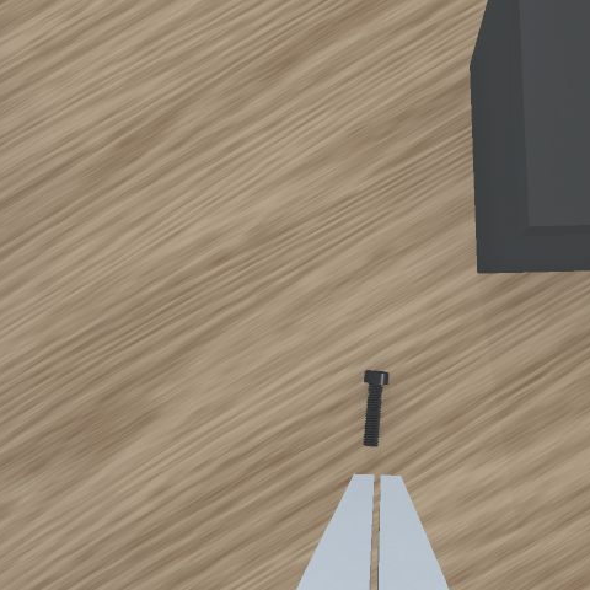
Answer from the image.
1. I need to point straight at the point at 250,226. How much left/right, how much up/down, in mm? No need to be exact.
34 millimeters left, 42 millimeters up
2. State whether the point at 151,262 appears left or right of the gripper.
Left
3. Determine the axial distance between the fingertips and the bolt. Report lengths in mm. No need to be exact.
51 millimeters
